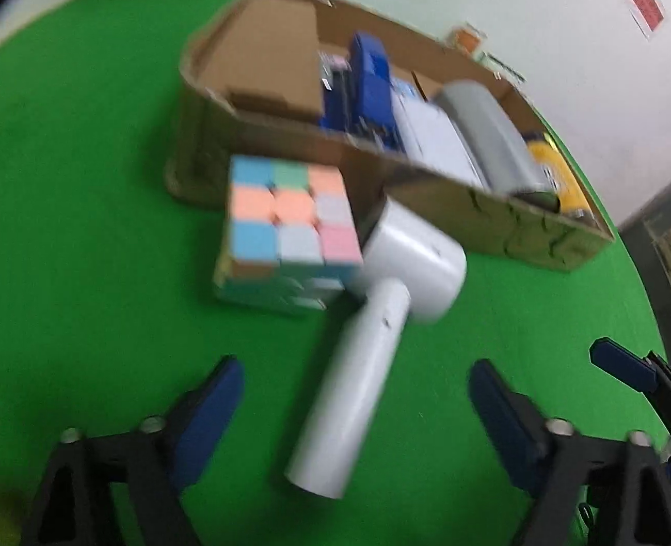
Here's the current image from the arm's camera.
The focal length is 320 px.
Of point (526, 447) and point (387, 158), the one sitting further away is point (387, 158).
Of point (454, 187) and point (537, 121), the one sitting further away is point (537, 121).
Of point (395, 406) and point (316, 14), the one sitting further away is point (316, 14).
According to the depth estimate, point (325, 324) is 17.9 cm from the camera.
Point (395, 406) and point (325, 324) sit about 6.1 cm from each other.
